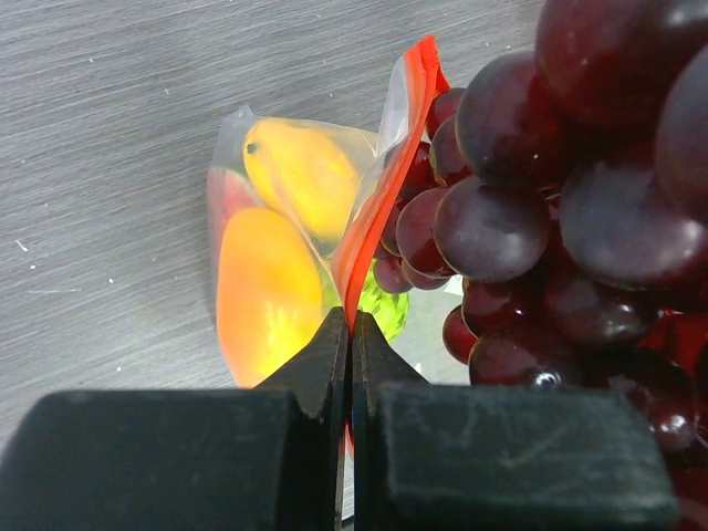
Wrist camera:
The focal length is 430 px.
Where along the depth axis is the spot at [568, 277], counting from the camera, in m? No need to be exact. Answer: 0.10 m
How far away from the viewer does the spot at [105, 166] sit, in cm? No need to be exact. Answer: 33 cm
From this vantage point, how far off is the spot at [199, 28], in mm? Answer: 335 mm
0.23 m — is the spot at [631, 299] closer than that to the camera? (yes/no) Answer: yes
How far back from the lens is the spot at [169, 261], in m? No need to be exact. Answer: 0.35 m
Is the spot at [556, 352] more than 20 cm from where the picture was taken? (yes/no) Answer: no
